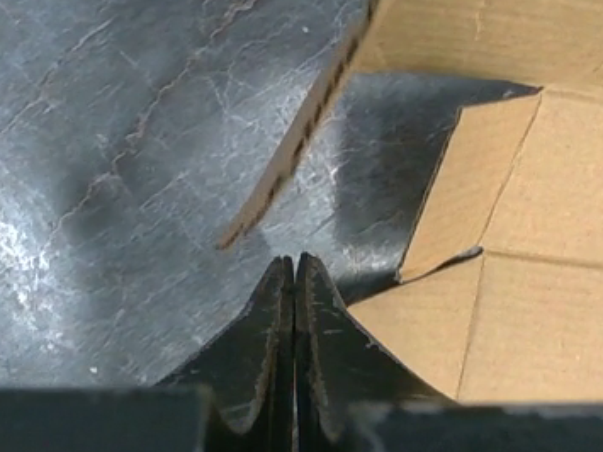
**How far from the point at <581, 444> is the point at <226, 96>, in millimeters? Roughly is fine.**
around 135 mm

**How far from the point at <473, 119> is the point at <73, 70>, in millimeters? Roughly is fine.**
around 95 mm

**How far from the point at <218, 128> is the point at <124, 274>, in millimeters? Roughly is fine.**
around 41 mm

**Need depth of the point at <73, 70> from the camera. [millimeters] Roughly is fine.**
around 148 mm

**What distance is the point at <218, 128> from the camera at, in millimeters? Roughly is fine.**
around 159 mm

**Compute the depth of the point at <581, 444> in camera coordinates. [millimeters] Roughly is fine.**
around 33 mm

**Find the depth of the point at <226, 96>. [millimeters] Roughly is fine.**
around 158 mm

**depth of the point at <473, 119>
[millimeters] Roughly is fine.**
around 162 mm

